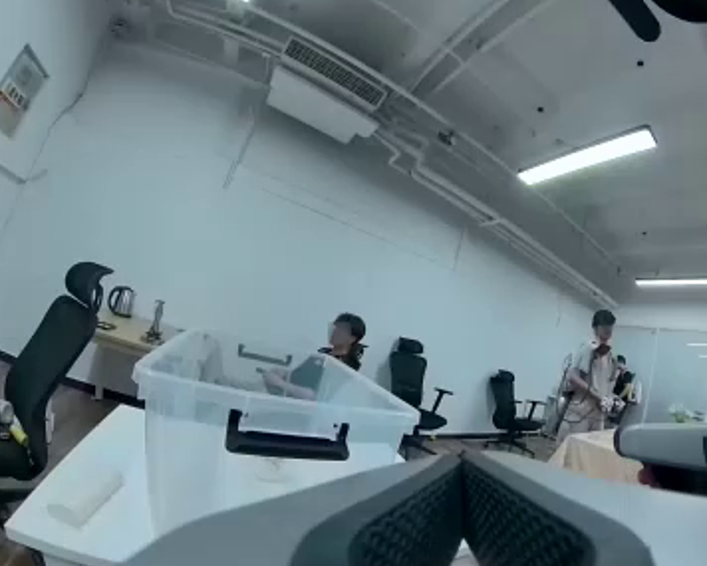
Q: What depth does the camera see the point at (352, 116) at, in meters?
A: 2.520 meters
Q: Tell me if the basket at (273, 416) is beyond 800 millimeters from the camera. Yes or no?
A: No
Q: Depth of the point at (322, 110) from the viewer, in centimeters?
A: 256.3 centimeters
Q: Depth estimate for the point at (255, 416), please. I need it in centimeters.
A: 39.4 centimeters
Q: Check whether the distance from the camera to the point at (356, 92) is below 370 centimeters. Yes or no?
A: Yes
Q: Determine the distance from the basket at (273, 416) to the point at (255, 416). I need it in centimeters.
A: 2.3 centimeters
